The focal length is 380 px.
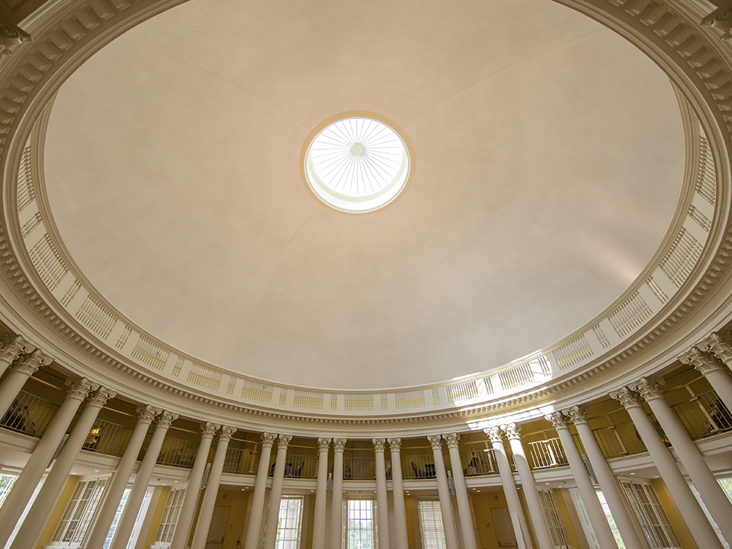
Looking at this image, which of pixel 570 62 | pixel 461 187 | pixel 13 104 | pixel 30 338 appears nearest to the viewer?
pixel 13 104

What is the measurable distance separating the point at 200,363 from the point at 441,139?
16759 mm

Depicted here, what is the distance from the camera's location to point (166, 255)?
1854cm

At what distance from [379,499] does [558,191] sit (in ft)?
56.6

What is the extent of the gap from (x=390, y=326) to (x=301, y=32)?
53.1 ft

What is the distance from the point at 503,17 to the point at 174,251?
57.4 feet

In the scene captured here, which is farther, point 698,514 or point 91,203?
point 91,203

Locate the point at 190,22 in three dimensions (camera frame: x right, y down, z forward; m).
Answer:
(-6.50, -9.27, 13.62)

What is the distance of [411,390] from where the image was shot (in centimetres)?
2258

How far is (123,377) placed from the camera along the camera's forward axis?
1563 cm

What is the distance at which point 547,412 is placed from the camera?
17771 mm

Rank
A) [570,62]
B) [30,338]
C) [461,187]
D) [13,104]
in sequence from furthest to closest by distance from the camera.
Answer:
[461,187], [570,62], [30,338], [13,104]

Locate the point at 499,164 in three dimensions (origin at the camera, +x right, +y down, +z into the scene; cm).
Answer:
(640, -532, 1864)

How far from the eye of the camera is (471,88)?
54.1 ft

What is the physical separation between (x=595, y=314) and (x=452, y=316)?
717cm

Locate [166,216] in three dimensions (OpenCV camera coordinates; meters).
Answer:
(-9.77, -2.84, 17.98)

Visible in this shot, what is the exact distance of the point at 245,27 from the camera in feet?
46.4

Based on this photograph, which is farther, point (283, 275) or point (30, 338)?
point (283, 275)

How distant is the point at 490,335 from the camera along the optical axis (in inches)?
859

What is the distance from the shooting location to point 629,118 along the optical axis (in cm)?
1493

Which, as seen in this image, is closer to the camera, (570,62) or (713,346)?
(713,346)

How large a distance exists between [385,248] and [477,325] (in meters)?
6.96

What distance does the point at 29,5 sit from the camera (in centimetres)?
503
